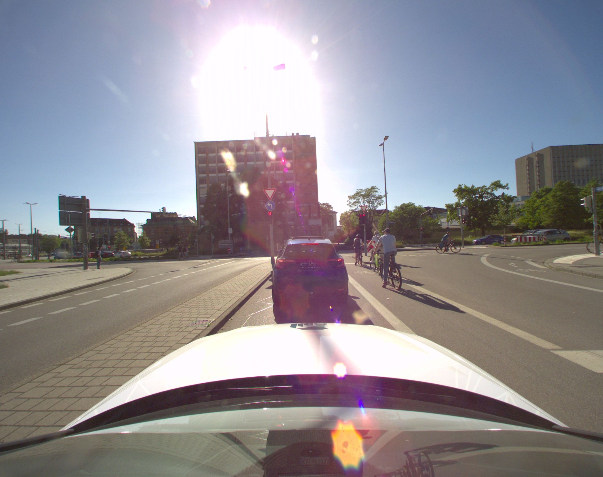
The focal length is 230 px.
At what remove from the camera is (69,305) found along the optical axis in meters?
6.19

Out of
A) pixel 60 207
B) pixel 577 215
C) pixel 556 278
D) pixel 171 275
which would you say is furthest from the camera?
pixel 577 215

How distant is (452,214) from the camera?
47771 millimetres

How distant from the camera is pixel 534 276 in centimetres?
807

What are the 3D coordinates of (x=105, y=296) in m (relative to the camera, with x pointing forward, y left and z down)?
(7.05, 6.25, 1.83)

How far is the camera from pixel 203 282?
859 cm

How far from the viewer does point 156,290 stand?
7.65 meters

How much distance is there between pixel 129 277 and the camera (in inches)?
470

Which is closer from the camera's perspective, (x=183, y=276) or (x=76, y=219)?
(x=183, y=276)

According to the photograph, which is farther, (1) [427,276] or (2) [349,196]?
(2) [349,196]

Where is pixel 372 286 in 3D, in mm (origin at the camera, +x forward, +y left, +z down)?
(7014, -2086, 1518)

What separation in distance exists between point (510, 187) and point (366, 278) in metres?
51.7

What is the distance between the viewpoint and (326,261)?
5017 millimetres

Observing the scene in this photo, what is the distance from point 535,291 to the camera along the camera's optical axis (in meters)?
6.01

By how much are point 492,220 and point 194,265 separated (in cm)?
4448

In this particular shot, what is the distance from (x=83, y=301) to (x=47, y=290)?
3.81m

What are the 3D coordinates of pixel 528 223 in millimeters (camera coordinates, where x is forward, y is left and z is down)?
(45844, -45349, -2825)

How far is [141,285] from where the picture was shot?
28.7ft

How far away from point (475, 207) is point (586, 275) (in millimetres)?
43497

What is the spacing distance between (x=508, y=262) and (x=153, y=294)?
15.9m

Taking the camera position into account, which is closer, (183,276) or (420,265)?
(183,276)

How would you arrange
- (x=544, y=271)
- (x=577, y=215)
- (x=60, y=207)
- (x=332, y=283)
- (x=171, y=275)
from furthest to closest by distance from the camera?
(x=577, y=215), (x=60, y=207), (x=171, y=275), (x=544, y=271), (x=332, y=283)

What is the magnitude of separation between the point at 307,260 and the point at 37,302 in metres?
8.75
